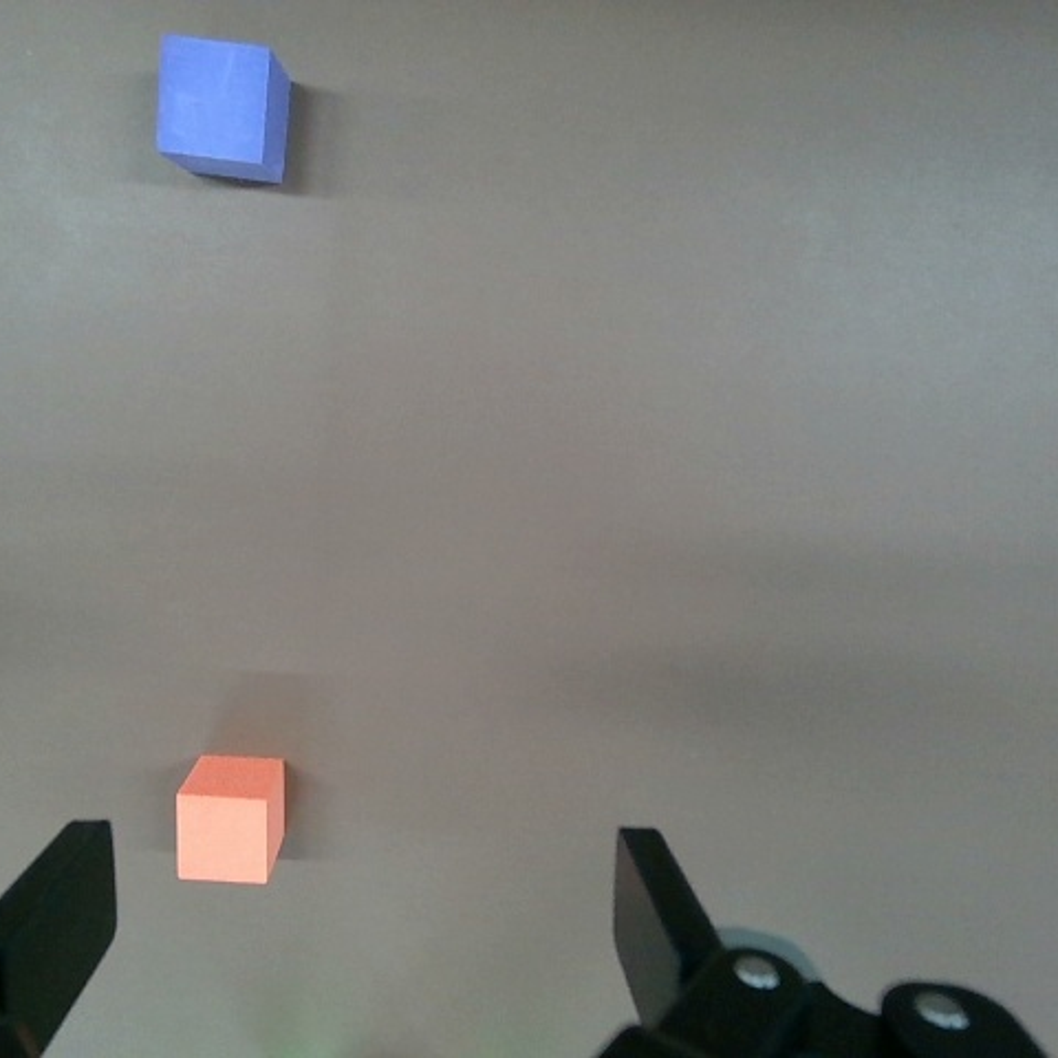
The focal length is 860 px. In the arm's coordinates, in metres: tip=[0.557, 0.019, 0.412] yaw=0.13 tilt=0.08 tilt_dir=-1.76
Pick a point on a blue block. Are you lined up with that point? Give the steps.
Blue block: pixel (225, 89)
Spot straight below the gripper: (422, 500)
Gap right in the image ≈ -0.103 m
Gap up in the image ≈ 0.240 m
Image right, in the arm's axes = (cos(yaw), sin(yaw)) = (cos(0.13), sin(0.13)) = (0.992, 0.130)
Image up, in the arm's axes = (-sin(yaw), cos(yaw)) = (-0.130, 0.992)
Move = gap right × image right + gap up × image up = -0.103 × (0.992, 0.130) + 0.240 × (-0.130, 0.992) = (-0.133, 0.225) m
Target = tip + move = (0.557, 0.019) + (-0.133, 0.225) = (0.424, 0.244) m
Distance to move = √((-0.133)² + 0.225²) = 0.261 m
Lined up (within 0.02 m)? 0.261 ≥ 0.02, so no
